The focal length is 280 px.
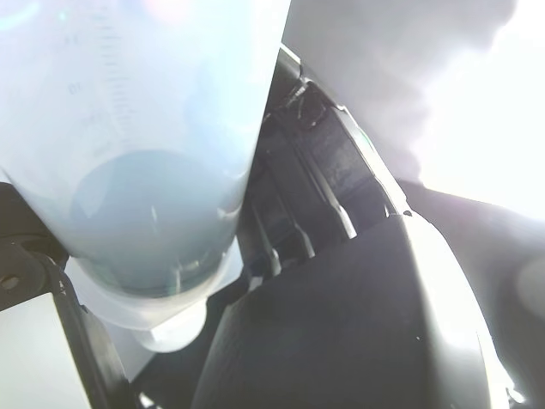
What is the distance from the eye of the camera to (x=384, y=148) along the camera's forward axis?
1.392ft

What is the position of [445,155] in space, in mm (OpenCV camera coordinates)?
(252, -72, 394)

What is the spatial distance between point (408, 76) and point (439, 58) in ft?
0.123

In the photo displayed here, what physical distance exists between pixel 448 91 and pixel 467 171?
124 mm

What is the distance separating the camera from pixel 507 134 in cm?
34.9

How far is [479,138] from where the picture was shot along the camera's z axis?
0.364 metres

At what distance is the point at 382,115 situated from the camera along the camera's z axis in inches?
15.49

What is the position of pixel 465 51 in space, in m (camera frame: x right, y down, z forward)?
(0.224, -0.177, 0.312)

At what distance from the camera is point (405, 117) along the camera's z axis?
0.384 meters

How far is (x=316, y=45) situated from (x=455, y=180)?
28.1 centimetres

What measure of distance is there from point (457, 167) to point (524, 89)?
0.120 m

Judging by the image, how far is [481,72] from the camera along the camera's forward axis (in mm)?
320

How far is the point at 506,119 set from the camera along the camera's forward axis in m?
0.341

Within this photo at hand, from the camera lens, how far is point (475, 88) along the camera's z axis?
33.3 cm

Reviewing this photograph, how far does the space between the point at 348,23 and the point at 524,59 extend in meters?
0.206

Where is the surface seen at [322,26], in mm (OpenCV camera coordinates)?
(61, -219, 344)

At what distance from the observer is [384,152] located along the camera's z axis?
0.428 m

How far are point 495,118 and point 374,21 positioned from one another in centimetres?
19.8
